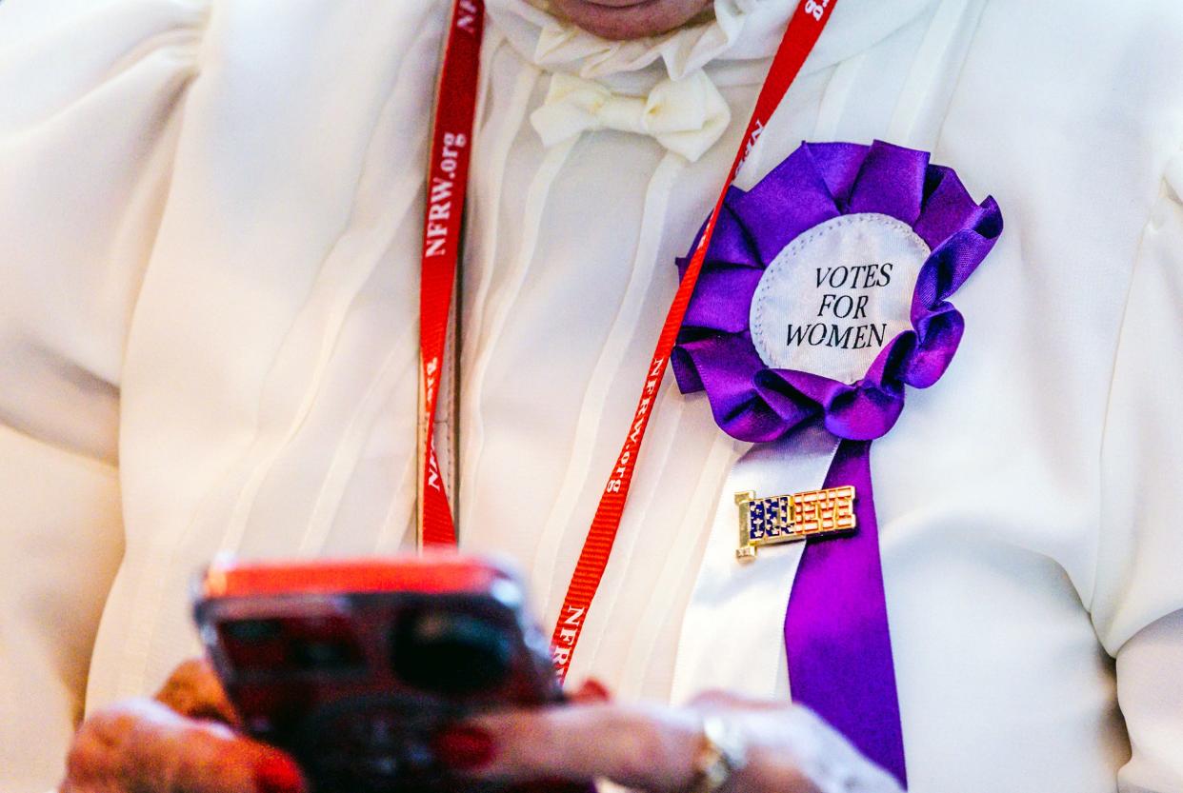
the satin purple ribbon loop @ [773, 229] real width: 11.0 cm
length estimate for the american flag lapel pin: 3.7 cm
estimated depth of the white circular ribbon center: 68.7 cm
